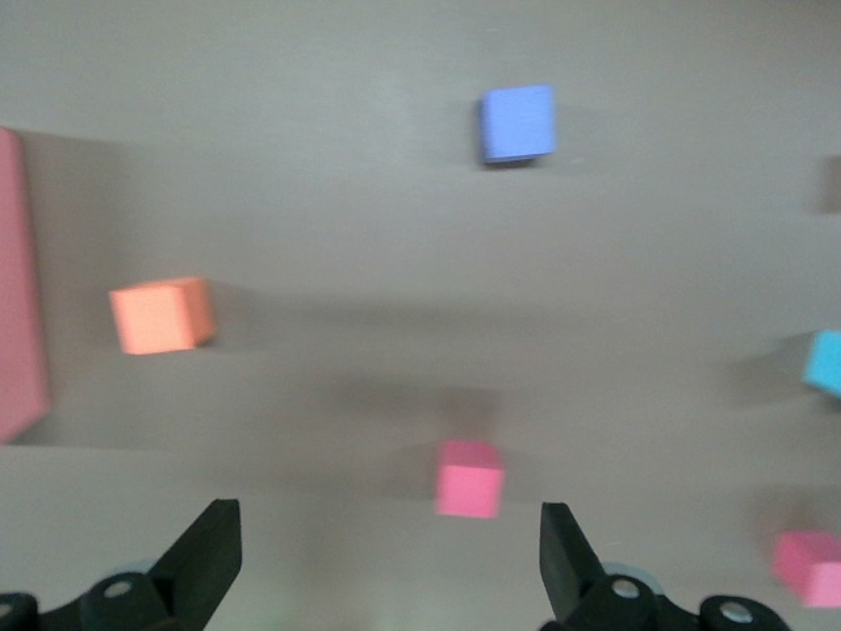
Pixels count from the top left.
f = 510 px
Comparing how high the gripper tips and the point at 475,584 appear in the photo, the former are higher.
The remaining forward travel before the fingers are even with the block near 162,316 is 32.7 centimeters.
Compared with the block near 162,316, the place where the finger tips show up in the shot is lower.
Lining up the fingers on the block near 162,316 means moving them 24.2 centimeters left and 3.9 centimeters up.
